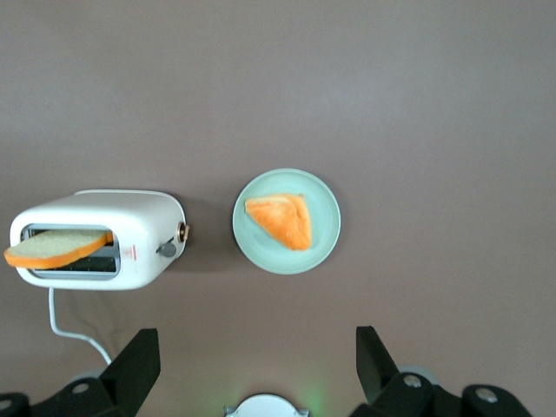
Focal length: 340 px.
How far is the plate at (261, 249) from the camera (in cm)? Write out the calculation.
True span ≈ 20.0 cm
Edges: (233, 221), (340, 221)
Span in the image = 340 - 233 = 107 px
Distance from the camera = focal length · true span / span in the image = 340 · 20.0 / 107 = 63.6 cm
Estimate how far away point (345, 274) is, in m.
0.66
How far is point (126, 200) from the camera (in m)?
0.56
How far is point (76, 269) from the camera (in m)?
0.52
